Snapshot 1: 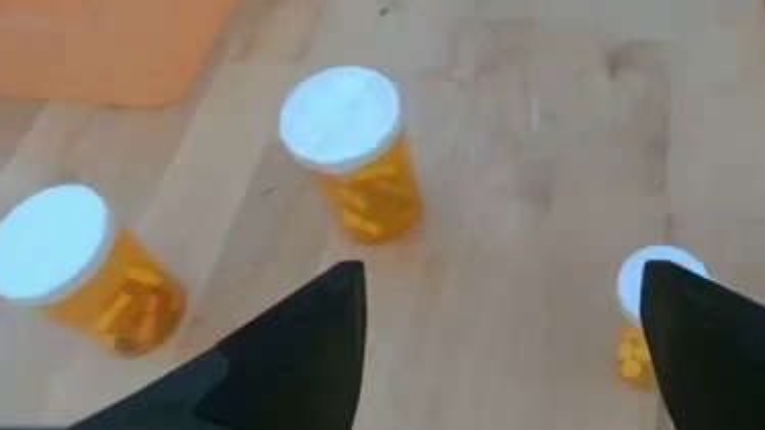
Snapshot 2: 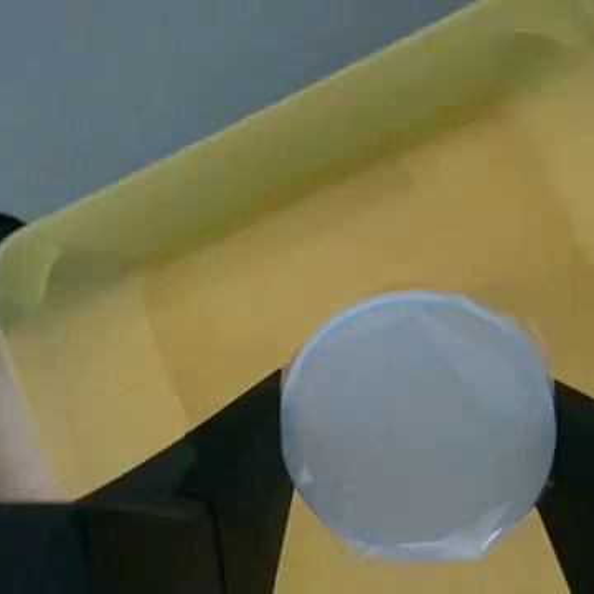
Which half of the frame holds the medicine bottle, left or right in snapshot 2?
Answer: right
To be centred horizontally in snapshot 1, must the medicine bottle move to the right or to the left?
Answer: right
